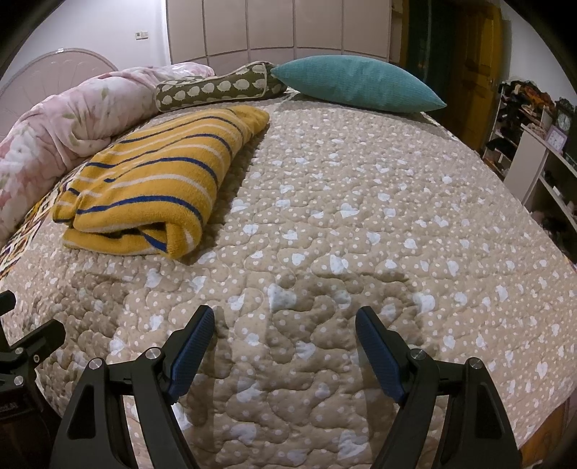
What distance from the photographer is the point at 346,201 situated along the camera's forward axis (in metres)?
0.194

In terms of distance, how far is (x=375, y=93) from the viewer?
0.393 metres

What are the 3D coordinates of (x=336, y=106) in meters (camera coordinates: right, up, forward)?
(0.128, 0.351, 0.457)

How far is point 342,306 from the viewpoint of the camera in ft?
0.427

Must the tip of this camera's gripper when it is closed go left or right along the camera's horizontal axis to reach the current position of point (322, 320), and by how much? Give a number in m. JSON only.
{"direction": "right", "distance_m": 0.021}

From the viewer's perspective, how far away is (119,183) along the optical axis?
0.488 feet

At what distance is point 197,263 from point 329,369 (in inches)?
4.45

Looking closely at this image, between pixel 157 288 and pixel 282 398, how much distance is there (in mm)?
110

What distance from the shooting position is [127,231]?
0.152 metres

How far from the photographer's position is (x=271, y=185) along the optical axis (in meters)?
0.212

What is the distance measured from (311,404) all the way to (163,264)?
140 millimetres

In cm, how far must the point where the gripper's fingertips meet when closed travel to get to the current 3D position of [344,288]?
4.0

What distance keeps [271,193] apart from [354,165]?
114 mm

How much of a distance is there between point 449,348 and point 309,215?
150 mm

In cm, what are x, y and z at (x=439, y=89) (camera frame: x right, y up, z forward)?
(173.7, 178.7, 154.5)

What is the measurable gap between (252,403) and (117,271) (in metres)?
0.150

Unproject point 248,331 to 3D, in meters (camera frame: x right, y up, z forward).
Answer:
(-0.021, -0.048, 0.120)

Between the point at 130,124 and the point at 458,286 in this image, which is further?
the point at 130,124

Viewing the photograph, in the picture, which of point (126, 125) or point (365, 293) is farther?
point (126, 125)

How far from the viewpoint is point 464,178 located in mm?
233

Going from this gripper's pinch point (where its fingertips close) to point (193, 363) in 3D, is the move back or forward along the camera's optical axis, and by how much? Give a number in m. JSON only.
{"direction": "back", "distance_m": 0.049}

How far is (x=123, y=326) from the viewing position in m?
0.117

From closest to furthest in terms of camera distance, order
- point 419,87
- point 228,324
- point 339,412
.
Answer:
point 339,412 → point 228,324 → point 419,87

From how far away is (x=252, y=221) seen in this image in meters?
0.179

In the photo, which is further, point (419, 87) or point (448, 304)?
point (419, 87)

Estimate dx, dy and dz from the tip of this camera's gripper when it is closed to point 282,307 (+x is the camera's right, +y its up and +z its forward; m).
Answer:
(-0.003, 0.001, 0.000)

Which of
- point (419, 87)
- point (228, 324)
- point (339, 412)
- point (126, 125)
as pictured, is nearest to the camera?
point (339, 412)
